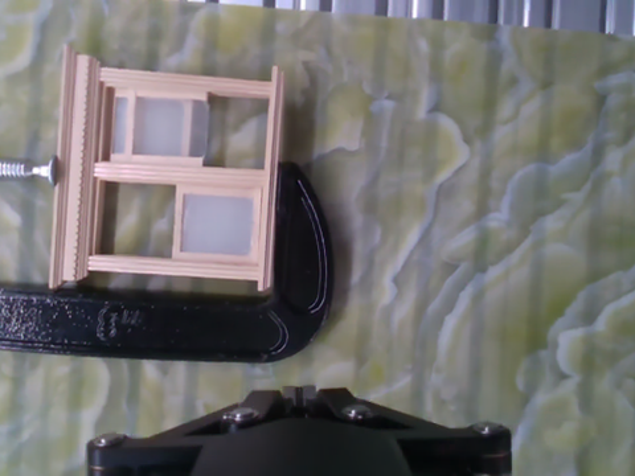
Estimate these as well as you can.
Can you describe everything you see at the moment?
I see a small wooden frame, like a miniature window, with cloudy panes and open gaps, held in a black C-shaped clamp whose metal screw comes in from the left. They are on a green and yellow marbled surface, with a strip of ridged grey material along the top edge. Part of my own black gripper shows at the bottom.
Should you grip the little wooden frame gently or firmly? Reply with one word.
Gently
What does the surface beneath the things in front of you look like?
Green and yellow marbled, with whitish veins
What is the distance between the clamp at [122, 324] and the spot at [431, 82], measured point to point, in cm? Digits only.
27.2
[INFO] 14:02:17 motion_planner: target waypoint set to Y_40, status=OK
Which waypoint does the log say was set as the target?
Y_40
